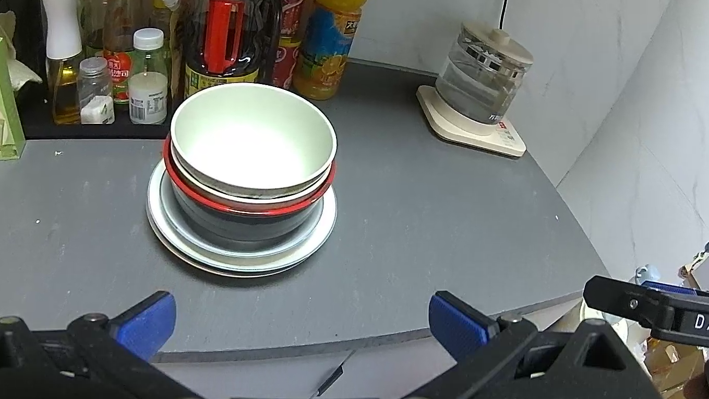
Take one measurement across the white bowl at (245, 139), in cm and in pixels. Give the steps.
Actual size: about 15.4 cm
Edge pixels: (171, 134), (336, 146)
Size in the image = sqrt((336 - 171)^2 + (146 - 134)^2) = 165 px
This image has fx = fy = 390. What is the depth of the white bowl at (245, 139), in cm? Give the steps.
Depth = focal length * actual size / size in the image = 390 * 15.4 / 165 = 36.4 cm
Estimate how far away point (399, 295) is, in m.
0.433
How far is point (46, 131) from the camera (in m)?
0.447
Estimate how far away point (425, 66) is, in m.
0.758
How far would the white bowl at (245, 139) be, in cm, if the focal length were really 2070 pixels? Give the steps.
Depth = focal length * actual size / size in the image = 2070 * 15.4 / 165 = 193.2 cm
